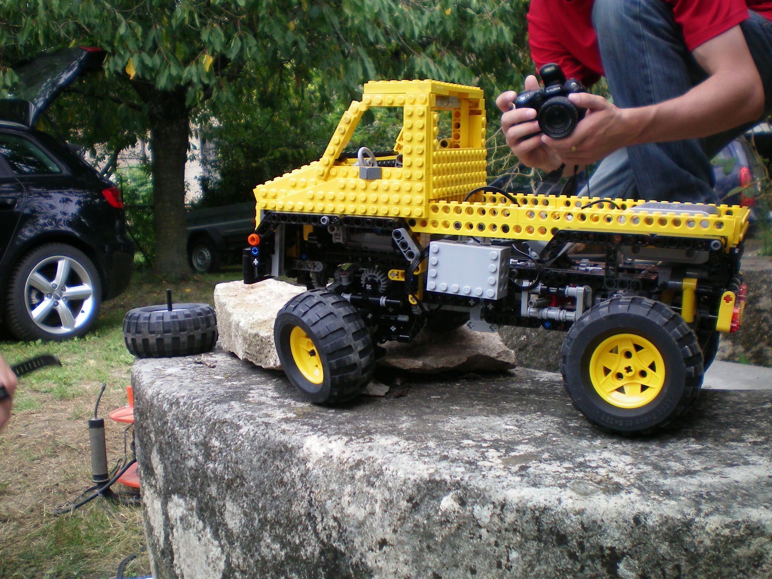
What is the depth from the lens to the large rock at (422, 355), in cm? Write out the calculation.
Edge pixels: (217, 327), (500, 336)
Actual size parallel to the image plane ~ 24.3 cm
Apparent size = sqrt((500 - 217)**2 + (336 - 327)**2) = 283 px
Focal length ~ 850 px
Distance = focal length * actual size / apparent size = 850 * 24.3 / 283 = 73.0 cm
